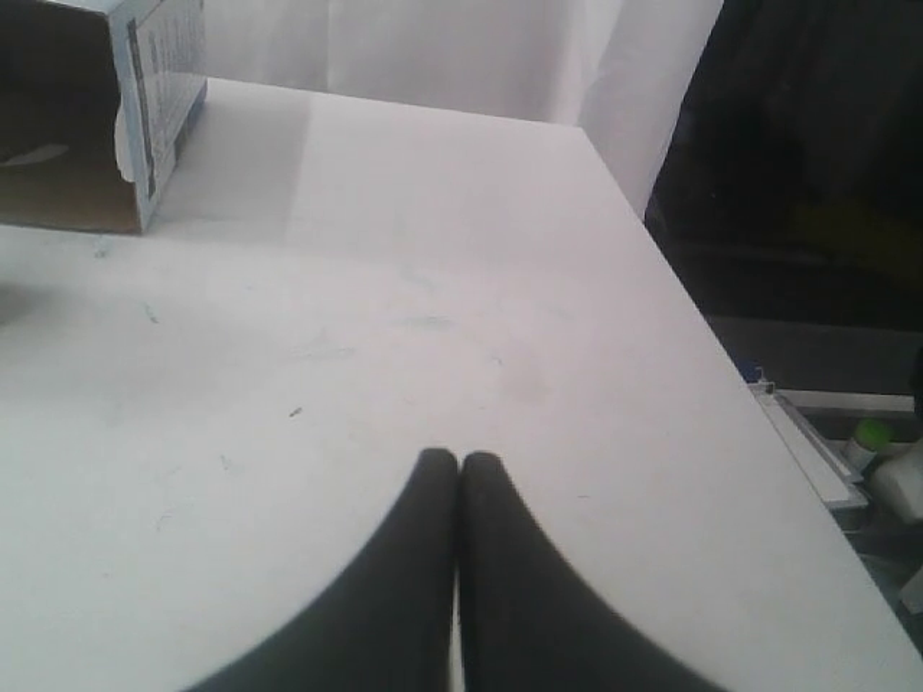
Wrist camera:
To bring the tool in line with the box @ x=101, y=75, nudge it left.
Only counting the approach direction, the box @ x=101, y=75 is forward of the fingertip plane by 303mm.
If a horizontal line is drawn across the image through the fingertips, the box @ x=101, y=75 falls above it.
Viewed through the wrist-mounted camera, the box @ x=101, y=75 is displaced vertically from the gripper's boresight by 58mm up.
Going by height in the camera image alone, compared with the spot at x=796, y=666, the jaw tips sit higher.
